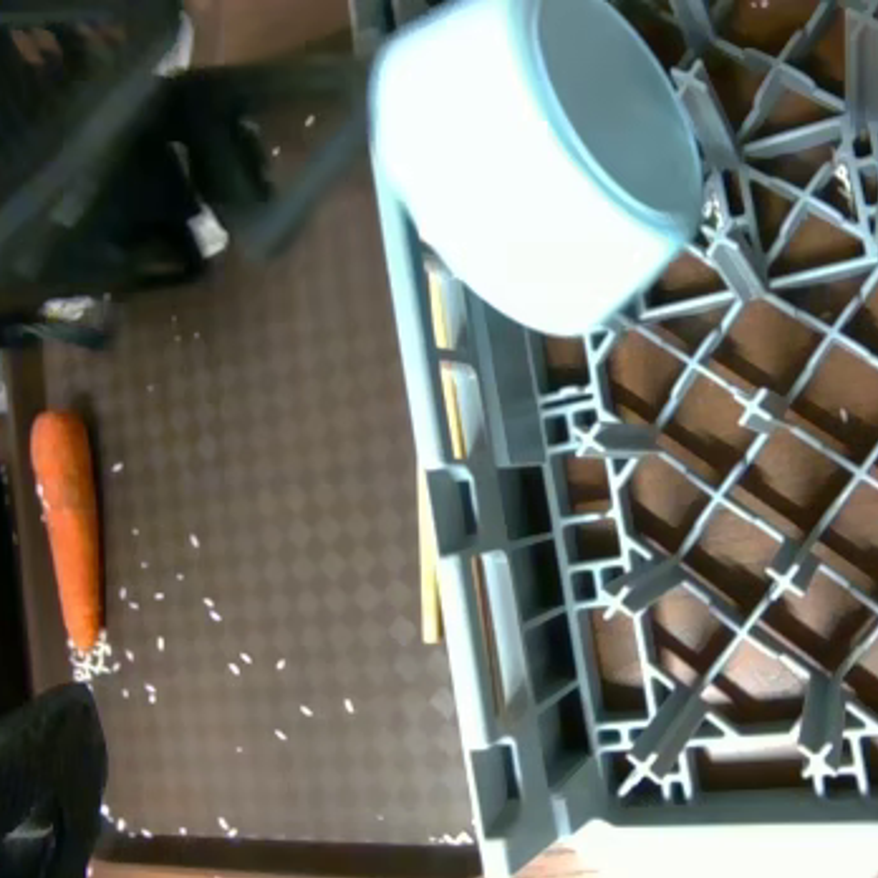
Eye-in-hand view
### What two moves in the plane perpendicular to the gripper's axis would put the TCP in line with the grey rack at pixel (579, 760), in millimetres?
The gripper should go 15 millimetres right and 183 millimetres down.

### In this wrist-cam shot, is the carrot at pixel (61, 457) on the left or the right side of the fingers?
That's left.

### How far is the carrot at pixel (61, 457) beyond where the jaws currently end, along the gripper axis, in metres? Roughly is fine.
0.33 metres.

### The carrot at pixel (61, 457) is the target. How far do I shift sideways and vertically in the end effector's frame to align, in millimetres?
In the end effector's frame, pointing the fingers straight at the carrot at pixel (61, 457) calls for a shift of 265 millimetres left and 118 millimetres down.

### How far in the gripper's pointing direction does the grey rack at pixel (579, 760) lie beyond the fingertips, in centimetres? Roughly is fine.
I'd say 18 centimetres.

